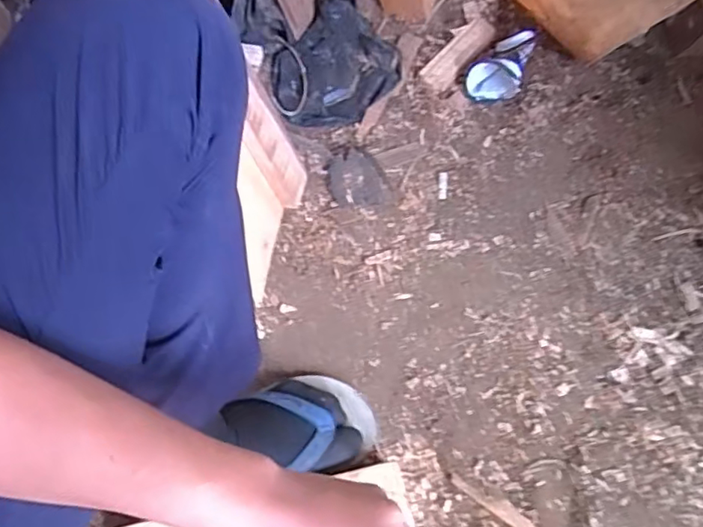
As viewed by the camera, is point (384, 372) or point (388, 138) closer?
point (384, 372)

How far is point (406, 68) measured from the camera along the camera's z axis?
2.464 ft

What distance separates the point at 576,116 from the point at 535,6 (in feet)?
0.491

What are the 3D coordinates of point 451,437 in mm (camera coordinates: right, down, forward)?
(106, 183, 615)

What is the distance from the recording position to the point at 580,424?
624 mm

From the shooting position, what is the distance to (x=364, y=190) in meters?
0.692

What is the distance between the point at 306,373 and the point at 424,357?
13.1 centimetres

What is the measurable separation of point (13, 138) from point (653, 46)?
77.6 centimetres

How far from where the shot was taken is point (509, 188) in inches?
27.70

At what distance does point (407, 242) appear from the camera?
2.231ft

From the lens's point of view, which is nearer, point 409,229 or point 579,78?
point 409,229

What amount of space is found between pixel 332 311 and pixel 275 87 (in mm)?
298

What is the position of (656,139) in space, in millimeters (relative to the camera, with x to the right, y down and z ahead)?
(381, -154, 728)

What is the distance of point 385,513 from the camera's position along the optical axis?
1.157ft

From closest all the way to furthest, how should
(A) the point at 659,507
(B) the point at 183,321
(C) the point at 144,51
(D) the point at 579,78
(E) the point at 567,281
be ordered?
(C) the point at 144,51
(B) the point at 183,321
(A) the point at 659,507
(E) the point at 567,281
(D) the point at 579,78

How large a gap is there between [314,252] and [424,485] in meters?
0.278

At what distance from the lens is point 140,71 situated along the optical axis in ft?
0.987

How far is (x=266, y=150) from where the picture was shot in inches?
23.75

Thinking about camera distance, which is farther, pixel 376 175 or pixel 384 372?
pixel 376 175

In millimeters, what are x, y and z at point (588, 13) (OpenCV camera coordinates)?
(261, -276, 645)

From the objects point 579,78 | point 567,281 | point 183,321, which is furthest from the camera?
point 579,78

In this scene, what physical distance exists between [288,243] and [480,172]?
0.819 ft

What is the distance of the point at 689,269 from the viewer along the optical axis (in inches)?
26.85
